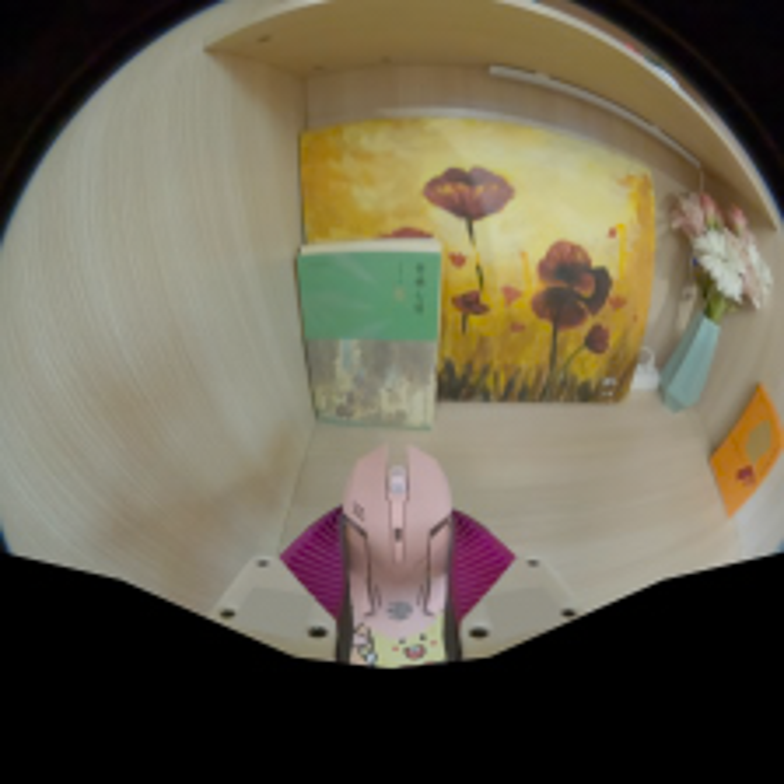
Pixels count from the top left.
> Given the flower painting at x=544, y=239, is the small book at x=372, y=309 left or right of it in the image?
left
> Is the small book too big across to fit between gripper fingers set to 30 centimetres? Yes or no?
no
